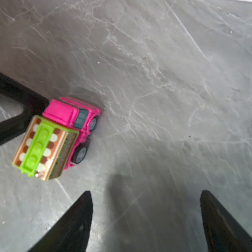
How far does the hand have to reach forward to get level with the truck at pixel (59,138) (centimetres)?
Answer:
1.4 centimetres.
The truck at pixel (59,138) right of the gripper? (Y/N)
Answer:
N.
